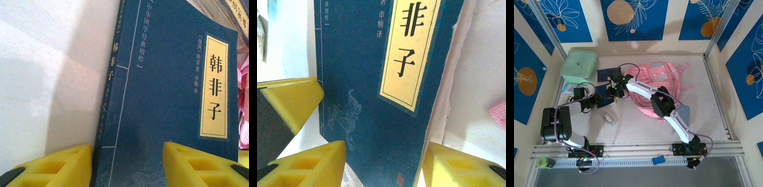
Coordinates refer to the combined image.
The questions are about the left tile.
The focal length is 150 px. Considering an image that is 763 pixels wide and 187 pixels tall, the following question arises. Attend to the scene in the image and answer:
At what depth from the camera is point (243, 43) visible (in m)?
0.194

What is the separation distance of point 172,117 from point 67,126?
2.82 inches

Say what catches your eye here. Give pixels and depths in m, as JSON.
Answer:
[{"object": "dark blue Chinese paperback", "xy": [167, 109], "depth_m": 0.109}]

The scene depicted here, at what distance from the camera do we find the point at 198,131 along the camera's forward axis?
123 mm

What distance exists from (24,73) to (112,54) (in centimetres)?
4.8

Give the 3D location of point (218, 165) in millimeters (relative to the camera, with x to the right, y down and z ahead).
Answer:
(39, 30, 63)

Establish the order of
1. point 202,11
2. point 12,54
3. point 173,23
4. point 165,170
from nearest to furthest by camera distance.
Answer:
point 12,54 → point 165,170 → point 173,23 → point 202,11

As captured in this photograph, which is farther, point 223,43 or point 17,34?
point 223,43

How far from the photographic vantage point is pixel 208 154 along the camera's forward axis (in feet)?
0.236

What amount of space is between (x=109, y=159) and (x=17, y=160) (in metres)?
0.046

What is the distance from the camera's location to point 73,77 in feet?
0.277

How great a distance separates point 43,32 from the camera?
7.4cm

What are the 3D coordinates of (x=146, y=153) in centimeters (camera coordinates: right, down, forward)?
(1.4, 3.9, 10.0)

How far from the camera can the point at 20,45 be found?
0.069 metres

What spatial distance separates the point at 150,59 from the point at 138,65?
0.011 m

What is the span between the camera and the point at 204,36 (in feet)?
0.431

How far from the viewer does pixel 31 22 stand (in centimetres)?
7.1

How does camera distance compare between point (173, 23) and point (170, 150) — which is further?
point (173, 23)
